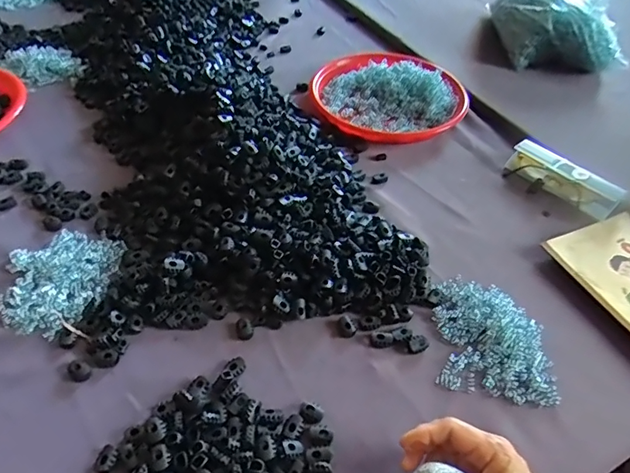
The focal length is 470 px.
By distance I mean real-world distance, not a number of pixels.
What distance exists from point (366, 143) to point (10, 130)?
1.784ft

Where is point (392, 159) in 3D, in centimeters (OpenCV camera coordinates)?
(11.5, -11.4, 69.6)

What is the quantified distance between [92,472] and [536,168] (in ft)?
2.105

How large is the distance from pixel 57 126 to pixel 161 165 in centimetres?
25.5

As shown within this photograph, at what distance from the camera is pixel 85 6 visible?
1.048 metres

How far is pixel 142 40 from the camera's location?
0.834 metres

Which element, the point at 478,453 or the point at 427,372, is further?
the point at 427,372

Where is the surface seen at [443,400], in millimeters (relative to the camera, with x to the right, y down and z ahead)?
(123, 157, 449)

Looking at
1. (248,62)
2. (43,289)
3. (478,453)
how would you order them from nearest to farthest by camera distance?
(478,453), (43,289), (248,62)

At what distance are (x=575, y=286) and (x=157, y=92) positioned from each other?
0.625 metres

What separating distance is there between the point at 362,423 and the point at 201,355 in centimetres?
17.0

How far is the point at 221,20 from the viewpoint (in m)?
0.975

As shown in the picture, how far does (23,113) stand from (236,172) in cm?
42.7

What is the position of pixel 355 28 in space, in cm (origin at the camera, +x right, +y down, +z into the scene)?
(8.9, -45.6, 103.1)

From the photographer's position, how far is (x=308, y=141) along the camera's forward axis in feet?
2.236

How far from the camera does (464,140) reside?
74.1 cm

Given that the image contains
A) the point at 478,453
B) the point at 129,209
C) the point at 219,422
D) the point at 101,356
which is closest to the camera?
the point at 478,453

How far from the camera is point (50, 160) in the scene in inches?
26.34

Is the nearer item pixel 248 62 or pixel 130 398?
pixel 130 398

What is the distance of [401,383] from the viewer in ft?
1.490

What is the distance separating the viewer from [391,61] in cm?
83.9

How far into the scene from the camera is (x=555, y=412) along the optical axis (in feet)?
1.475

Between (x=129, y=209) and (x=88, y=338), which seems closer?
(x=88, y=338)
